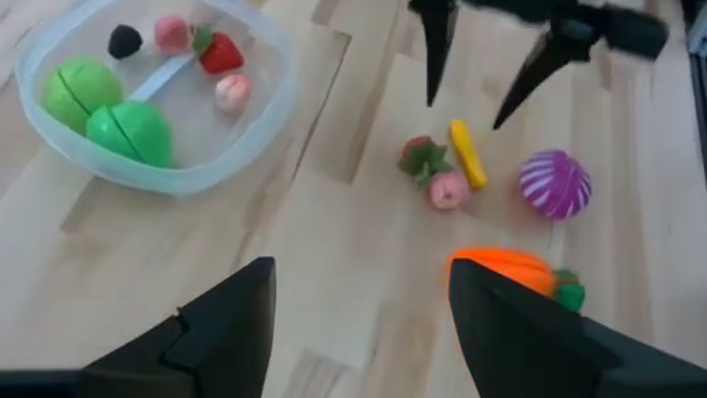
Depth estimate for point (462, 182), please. 0.352 meters
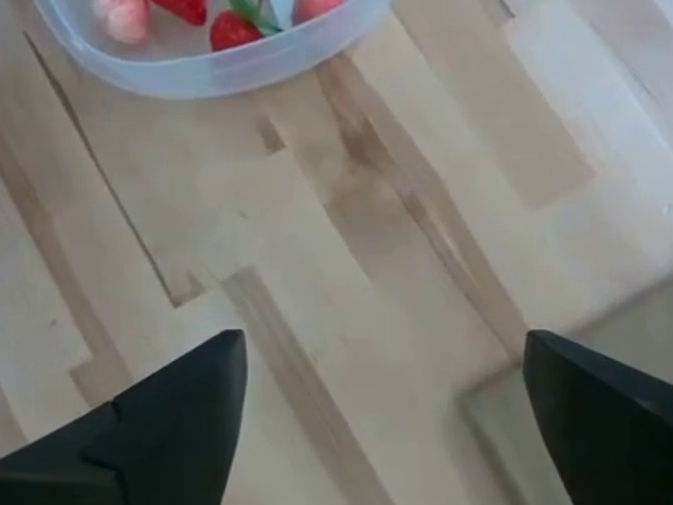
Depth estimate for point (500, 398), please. 0.251 meters
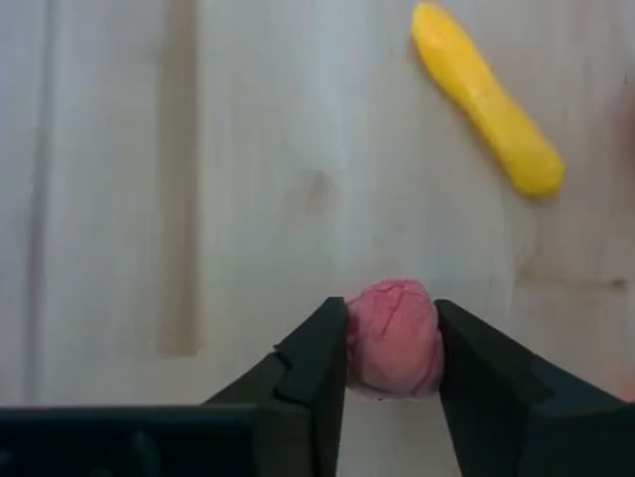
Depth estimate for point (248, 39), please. 0.132 meters
